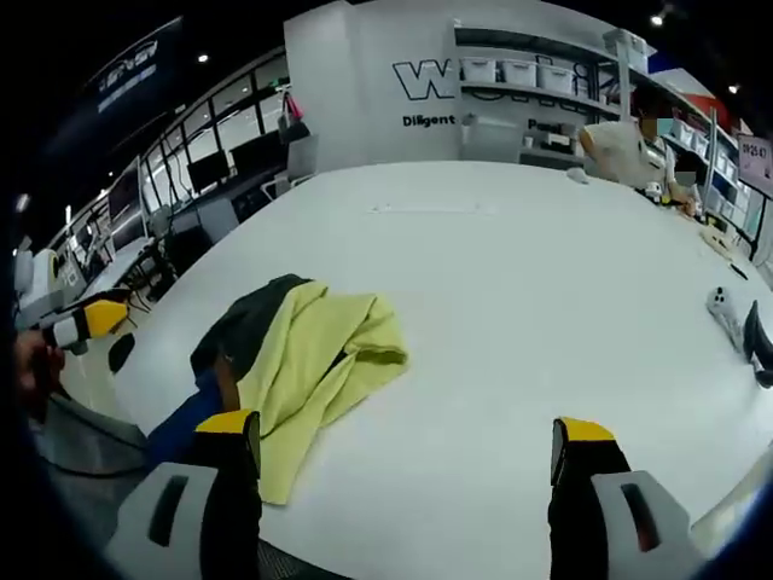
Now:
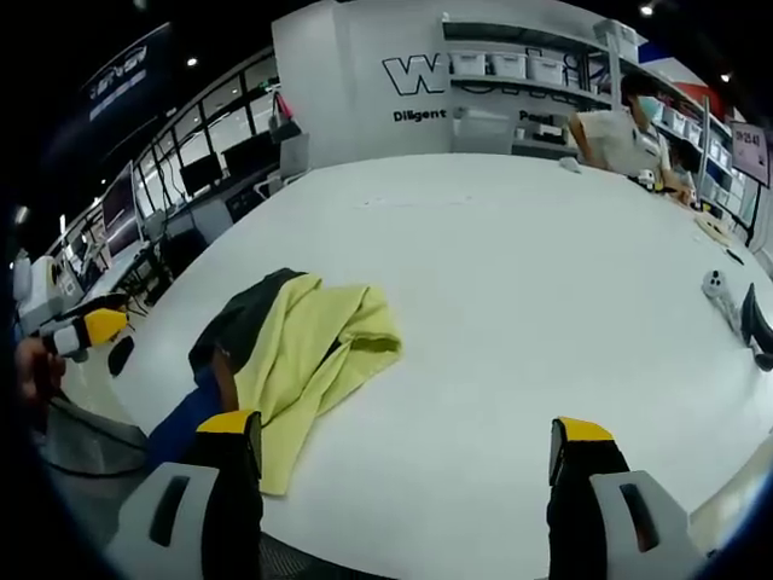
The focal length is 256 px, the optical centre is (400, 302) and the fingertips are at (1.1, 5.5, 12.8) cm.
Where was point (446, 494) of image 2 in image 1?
[447, 505]
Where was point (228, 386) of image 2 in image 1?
[231, 391]
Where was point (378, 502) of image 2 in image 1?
[380, 513]
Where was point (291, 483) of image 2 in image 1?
[293, 493]
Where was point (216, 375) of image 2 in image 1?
[218, 380]
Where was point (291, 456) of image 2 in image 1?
[293, 465]
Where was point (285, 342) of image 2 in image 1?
[290, 350]
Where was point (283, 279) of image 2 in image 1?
[288, 285]
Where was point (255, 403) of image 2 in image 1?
[258, 412]
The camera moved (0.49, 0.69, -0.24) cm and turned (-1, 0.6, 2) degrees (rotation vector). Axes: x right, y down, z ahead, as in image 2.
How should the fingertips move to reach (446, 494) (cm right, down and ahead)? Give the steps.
Match in image 1: (447, 505)
Lens distortion: too large to triangulate
Estimated depth ≈ 13.9 cm
Right of the camera ≈ 3.2 cm
Down from the camera ≈ 13.4 cm
Offset = (right, down, depth) − fingertips = (3.2, 13.4, 13.9) − (1.1, 5.5, 12.8) = (2.1, 7.9, 1.1) cm
Between the fingers? no
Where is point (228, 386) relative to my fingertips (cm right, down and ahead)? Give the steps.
Match in image 1: (231, 391)
Lens distortion: too large to triangulate
Estimated depth ≈ 18.6 cm
Right of the camera ≈ -15.6 cm
Down from the camera ≈ 7.6 cm
Offset = (right, down, depth) − fingertips = (-15.6, 7.6, 18.6) − (1.1, 5.5, 12.8) = (-16.7, 2.1, 5.8) cm
Between the fingers? no
